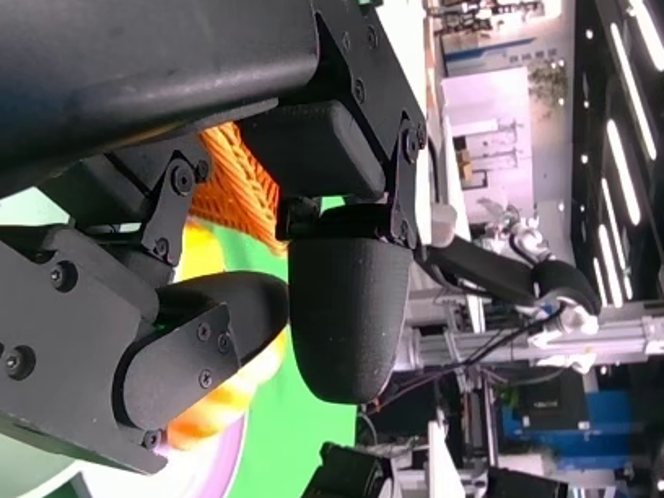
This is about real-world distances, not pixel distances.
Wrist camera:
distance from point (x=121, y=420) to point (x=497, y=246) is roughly 2.36m
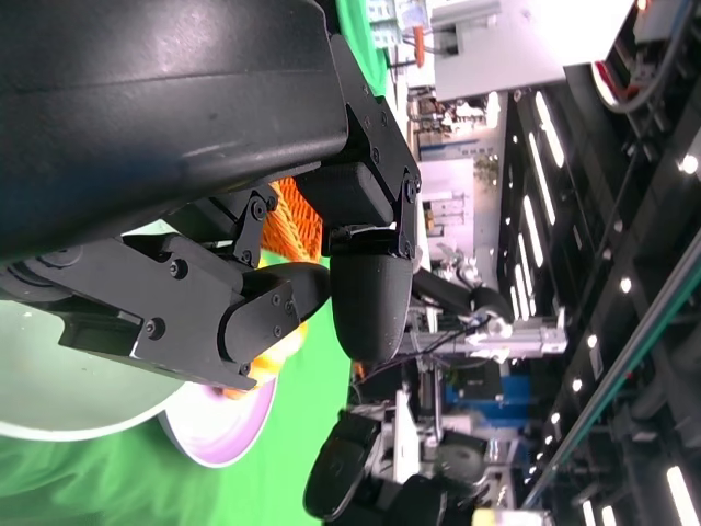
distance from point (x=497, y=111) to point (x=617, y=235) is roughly 2.01m
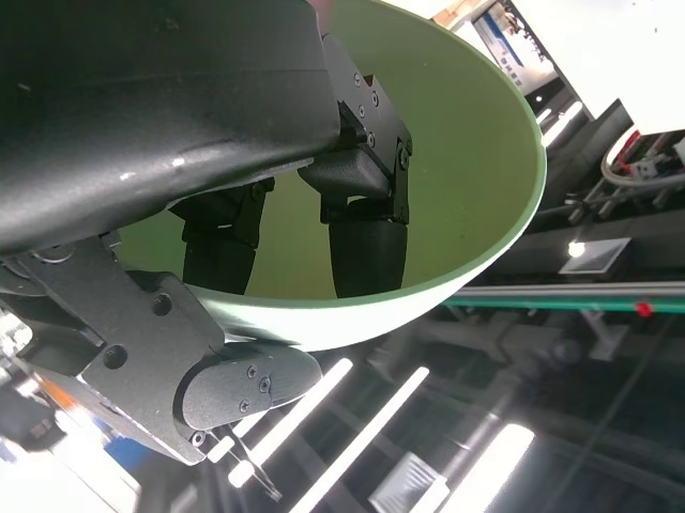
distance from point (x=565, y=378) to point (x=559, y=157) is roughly 3.13m
